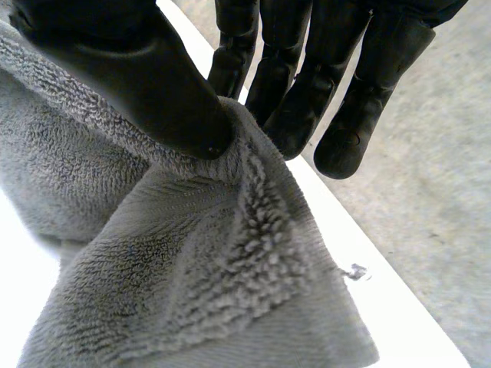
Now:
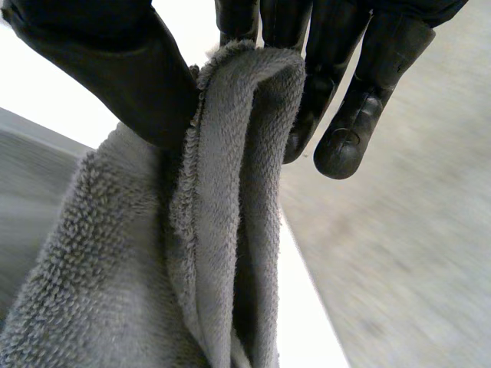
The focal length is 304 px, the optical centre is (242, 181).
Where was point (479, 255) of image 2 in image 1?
[415, 78]
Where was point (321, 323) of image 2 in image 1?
[308, 176]
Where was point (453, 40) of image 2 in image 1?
out of view
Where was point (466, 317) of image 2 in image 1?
[413, 131]
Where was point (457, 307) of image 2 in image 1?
[406, 126]
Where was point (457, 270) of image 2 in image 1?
[401, 97]
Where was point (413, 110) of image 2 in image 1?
out of view
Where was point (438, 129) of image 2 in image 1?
out of view
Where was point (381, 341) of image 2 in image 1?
[358, 175]
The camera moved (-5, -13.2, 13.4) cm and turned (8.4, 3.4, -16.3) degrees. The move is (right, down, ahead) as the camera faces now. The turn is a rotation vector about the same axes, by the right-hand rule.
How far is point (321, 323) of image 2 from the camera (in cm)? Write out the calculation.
Same point in image 1: (308, 176)
Lens distortion: small
Without the rotation = (308, 176) rotated by (-8.4, -3.4, 16.3) degrees = (283, 236)
Parallax in y = 236 - 323 = -87 px
Pixels from centre = 236 - 181 = 55 px
Depth = (focal length * move down - pixels from centre * move ahead) / parallax = (304 * (-13.2) - 55 * 13.4) / (-87) = (-4012.8 - 737) / (-87) = -4749.8 / (-87) = 54.6 cm
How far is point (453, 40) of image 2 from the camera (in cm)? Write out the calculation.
Same point in image 1: out of view, so can't triangulate
Depth ~ 54.3 cm
